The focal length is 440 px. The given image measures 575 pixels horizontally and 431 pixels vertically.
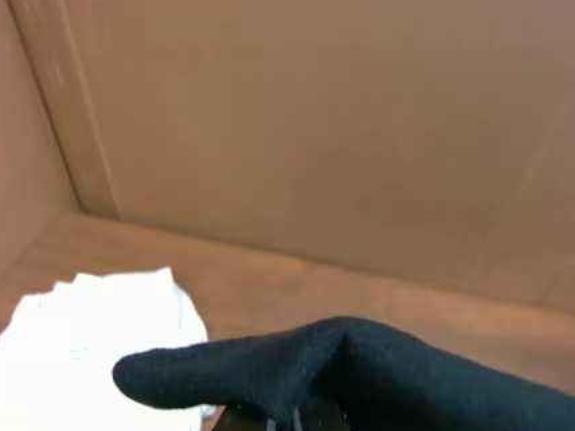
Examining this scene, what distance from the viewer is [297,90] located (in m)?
0.604

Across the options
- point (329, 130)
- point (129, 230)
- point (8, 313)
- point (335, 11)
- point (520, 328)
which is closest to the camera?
point (335, 11)

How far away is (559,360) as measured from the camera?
0.712m

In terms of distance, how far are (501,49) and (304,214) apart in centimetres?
38.4

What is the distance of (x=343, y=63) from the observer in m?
0.565

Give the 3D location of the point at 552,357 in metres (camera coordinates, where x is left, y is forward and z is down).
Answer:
(-0.438, 0.715, 0.235)

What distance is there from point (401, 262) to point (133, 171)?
19.94 inches

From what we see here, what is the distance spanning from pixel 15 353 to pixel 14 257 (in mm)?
258

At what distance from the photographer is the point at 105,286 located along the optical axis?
0.646m

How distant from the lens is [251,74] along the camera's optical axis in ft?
1.979

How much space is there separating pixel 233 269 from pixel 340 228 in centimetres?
20.9

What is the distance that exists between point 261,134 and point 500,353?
52.5 centimetres

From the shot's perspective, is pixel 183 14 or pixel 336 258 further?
pixel 336 258

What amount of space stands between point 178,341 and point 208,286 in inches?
6.55

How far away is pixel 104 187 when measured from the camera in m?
0.829

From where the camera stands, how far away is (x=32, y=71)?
0.686 metres

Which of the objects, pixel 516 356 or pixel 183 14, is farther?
pixel 516 356

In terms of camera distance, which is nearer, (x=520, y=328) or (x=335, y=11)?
(x=335, y=11)

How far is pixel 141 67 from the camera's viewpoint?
63.5 centimetres

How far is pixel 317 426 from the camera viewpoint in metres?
0.061

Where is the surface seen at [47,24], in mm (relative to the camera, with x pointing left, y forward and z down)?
(345, 622, -275)

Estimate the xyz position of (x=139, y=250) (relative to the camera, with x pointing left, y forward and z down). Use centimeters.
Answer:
(27.8, 81.5, 6.5)

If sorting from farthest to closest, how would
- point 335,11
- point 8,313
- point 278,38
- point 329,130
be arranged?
point 8,313 > point 329,130 > point 278,38 > point 335,11
